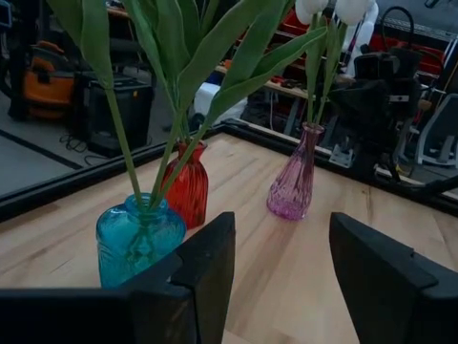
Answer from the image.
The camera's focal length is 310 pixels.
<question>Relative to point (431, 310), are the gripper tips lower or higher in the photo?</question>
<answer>higher</answer>
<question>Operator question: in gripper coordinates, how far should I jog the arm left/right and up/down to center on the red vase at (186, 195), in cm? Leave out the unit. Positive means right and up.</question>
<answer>[-9.7, -9.5]</answer>
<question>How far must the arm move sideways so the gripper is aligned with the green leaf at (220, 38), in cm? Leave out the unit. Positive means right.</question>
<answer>-3.1</answer>
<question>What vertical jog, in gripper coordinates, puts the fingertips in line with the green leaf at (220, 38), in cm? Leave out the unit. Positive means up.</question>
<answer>6.8</answer>
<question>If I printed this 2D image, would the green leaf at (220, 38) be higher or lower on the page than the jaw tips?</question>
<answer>higher</answer>
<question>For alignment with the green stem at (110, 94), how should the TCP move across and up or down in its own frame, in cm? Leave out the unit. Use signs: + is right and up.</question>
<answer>[-9.6, 3.8]</answer>
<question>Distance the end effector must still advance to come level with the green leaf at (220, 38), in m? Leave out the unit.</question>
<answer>0.095</answer>
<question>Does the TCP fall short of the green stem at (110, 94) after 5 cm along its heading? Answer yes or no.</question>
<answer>yes</answer>
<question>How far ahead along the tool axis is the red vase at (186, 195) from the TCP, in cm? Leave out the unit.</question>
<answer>24.5</answer>
